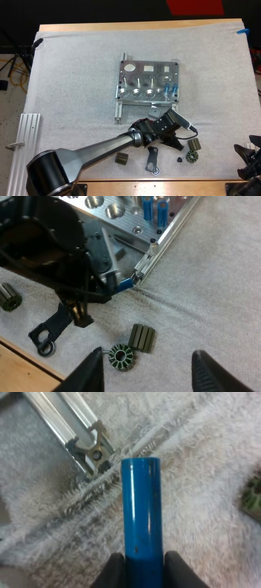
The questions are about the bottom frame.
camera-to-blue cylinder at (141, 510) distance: 3.6 inches.
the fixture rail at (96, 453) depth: 5.9 inches.
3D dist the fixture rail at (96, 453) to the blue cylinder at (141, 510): 2.8 inches.
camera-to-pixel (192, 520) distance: 6.5 inches.
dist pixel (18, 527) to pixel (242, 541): 5.6 inches.
